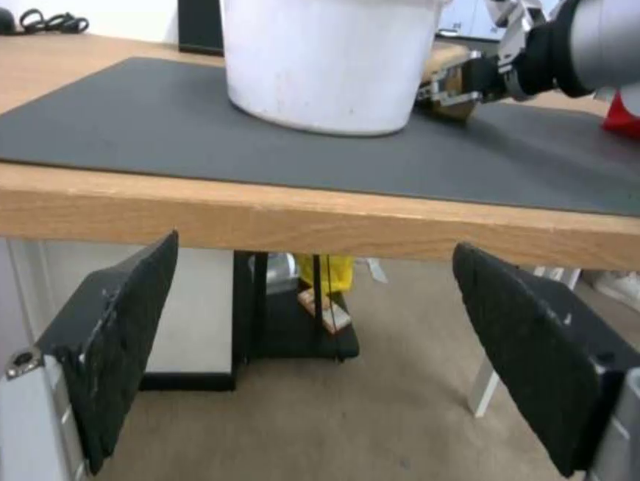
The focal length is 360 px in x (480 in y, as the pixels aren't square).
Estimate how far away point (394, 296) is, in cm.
162.4
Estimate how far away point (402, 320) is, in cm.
150.0
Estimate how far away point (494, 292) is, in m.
0.10
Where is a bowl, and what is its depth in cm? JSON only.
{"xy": [331, 55], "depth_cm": 28.7}
